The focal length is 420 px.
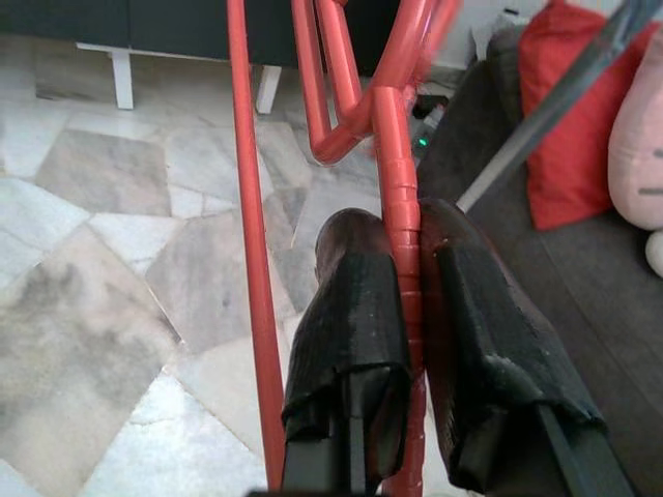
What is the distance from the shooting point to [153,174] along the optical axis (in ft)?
3.24

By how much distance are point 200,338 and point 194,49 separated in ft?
2.18

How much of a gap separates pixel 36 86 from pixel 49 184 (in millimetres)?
329

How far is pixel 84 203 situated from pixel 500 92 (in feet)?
2.88

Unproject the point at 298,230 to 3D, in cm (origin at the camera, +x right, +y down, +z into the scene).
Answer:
(-8.0, -3.4, 105.2)

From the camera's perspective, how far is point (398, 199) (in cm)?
8.5

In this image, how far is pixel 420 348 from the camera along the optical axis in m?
0.08

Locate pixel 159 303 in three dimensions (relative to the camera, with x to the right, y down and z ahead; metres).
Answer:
(-0.329, 0.115, 0.799)

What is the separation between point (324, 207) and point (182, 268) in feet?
1.41

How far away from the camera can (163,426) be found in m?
0.67

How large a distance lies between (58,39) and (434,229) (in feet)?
3.46

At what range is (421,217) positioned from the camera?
0.09 meters

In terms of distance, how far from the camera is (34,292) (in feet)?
2.40

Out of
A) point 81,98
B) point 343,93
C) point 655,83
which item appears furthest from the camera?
point 81,98

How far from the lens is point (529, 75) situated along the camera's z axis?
69.6cm

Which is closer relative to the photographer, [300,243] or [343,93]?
[343,93]

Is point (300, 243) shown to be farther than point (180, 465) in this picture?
Yes

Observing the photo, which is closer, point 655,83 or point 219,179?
point 655,83

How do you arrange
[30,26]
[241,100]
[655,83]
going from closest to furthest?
[241,100] < [655,83] < [30,26]

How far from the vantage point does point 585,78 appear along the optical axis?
15.63 inches

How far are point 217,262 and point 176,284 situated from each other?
10.1 centimetres

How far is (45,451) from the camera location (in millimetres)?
601

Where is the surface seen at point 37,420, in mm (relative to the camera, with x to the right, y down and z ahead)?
(-437, 265, 619)
